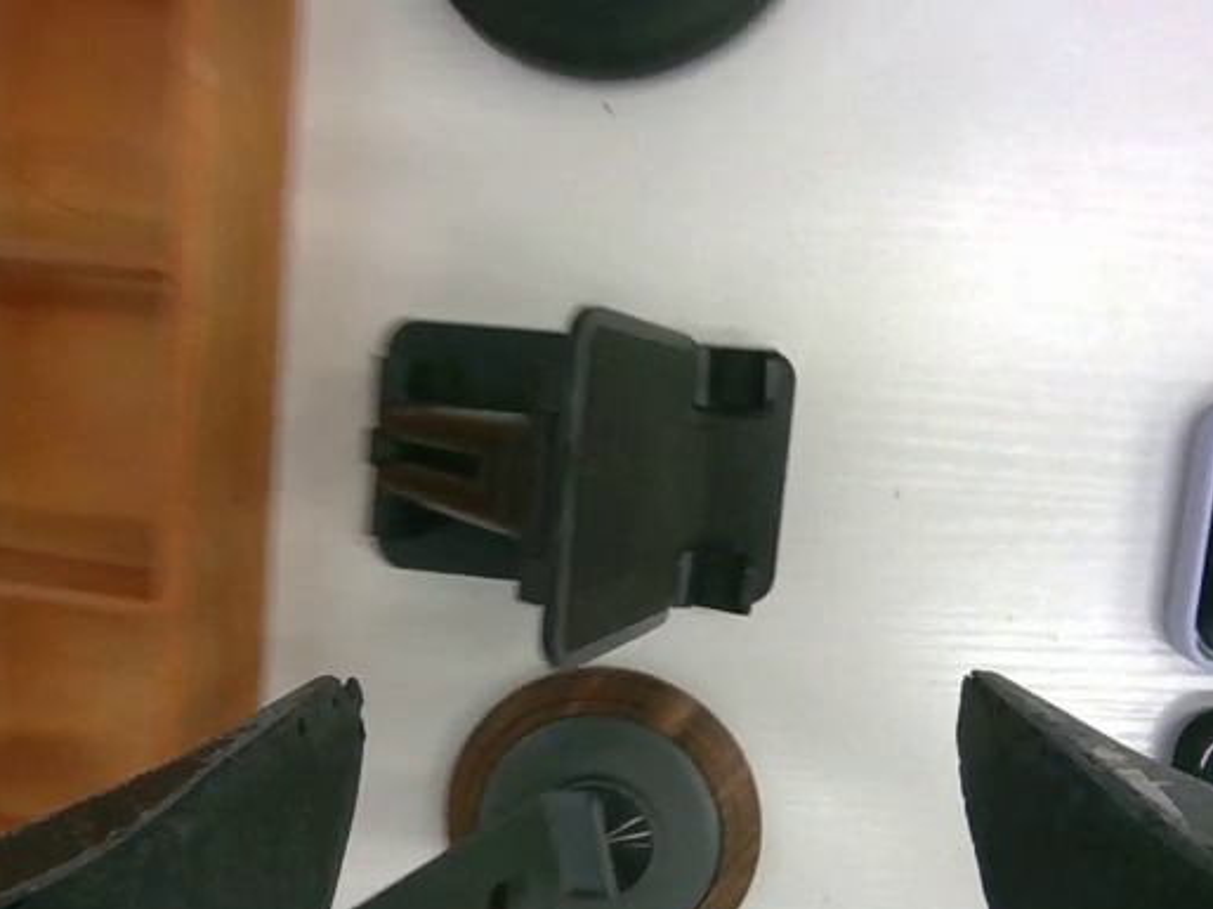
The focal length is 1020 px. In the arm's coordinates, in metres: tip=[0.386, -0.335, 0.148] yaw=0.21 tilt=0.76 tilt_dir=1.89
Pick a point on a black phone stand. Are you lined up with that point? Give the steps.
Black phone stand: at (574, 449)
Spot straight below the gripper: (713, 579)
Offset right in the picture ≈ -0.019 m
Offset up in the picture ≈ 0.036 m
Picture right, in the arm's axes = (cos(yaw), sin(yaw)) = (cos(0.21), sin(0.21)) = (0.978, 0.208)
Picture up, in the arm's axes = (-sin(yaw), cos(yaw)) = (-0.208, 0.978)
Move = offset right × picture right + offset up × picture up = -0.019 × (0.978, 0.208) + 0.036 × (-0.208, 0.978) = (-0.026, 0.031) m
Target = tip + move = (0.386, -0.335) + (-0.026, 0.031) = (0.360, -0.304) m
Length of the move = √((-0.026)² + 0.031²) = 0.040 m
Lined up (within 0.02 m)? 0.040 ≥ 0.02, so no
